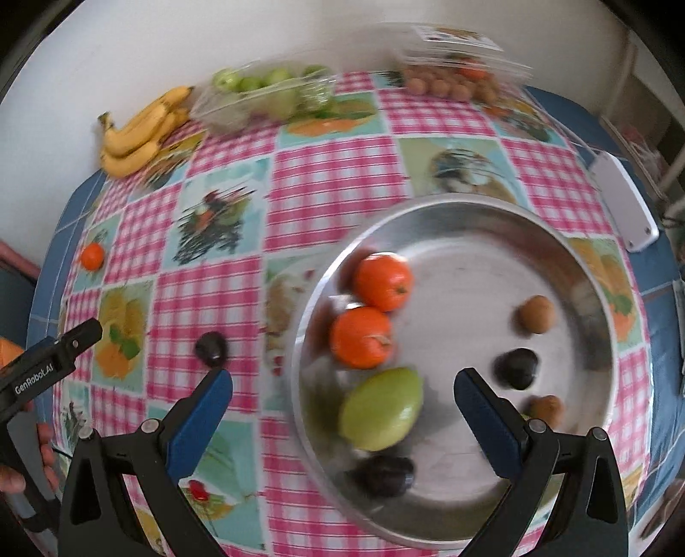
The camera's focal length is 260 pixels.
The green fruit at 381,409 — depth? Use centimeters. Approximately 12.8 cm.
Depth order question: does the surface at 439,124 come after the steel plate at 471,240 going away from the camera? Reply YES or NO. YES.
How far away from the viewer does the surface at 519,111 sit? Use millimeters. Approximately 236 mm.
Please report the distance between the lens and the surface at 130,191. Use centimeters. Approximately 28.9 cm.
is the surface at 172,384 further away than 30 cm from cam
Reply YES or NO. NO.
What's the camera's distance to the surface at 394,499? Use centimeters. Approximately 12.7 cm.
